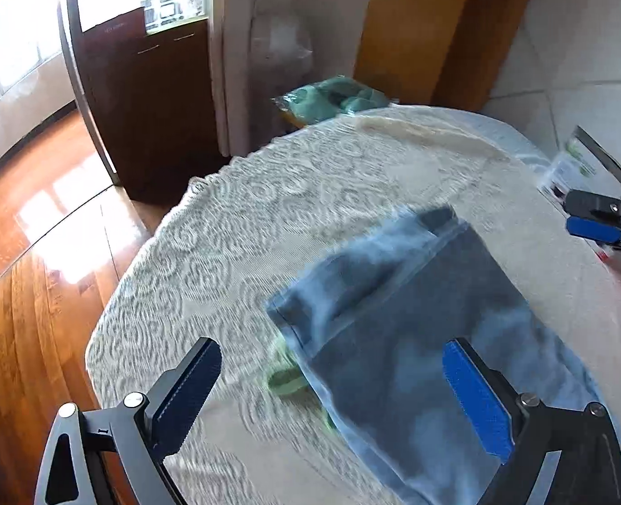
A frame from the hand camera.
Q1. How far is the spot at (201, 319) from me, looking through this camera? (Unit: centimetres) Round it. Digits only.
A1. 23

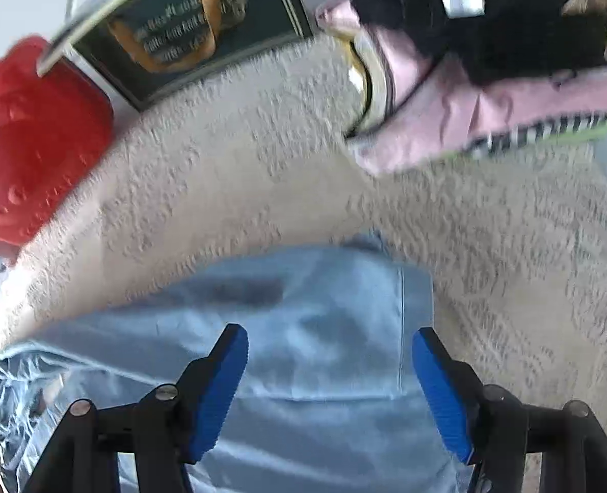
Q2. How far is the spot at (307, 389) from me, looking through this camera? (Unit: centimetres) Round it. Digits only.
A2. 21

